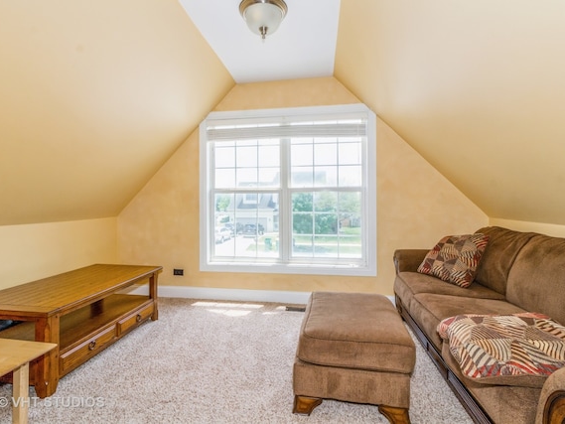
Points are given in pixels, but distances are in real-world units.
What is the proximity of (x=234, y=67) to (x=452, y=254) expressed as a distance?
9.04 ft

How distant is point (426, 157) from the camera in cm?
309

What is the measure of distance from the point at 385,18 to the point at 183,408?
259 cm

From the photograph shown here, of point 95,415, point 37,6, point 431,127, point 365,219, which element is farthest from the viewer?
point 365,219

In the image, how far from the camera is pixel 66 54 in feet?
5.28

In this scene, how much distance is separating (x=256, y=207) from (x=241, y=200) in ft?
0.69

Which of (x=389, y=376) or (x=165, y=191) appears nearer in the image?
(x=389, y=376)

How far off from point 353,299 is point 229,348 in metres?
1.07

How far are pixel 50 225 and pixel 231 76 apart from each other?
2.38 m

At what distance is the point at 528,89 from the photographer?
1390 mm

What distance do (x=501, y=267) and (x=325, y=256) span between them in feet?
5.52

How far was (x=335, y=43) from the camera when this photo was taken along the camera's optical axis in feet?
8.55

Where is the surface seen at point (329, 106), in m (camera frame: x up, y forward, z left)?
(1.19, 3.30, -0.53)

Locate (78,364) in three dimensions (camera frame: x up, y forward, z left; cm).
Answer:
(-103, 195, 137)

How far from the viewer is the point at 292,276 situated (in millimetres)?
3389

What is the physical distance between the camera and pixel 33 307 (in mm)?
1756

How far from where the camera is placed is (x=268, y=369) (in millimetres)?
2025

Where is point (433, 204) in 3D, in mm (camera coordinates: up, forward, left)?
(86, 3165, -1635)

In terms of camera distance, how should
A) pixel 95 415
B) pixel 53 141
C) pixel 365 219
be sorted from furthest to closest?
pixel 365 219 → pixel 53 141 → pixel 95 415

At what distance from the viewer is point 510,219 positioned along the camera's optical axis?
2.78 metres

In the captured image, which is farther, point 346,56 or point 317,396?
point 346,56

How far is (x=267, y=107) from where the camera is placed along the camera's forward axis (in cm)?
340

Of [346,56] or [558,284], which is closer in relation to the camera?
[558,284]
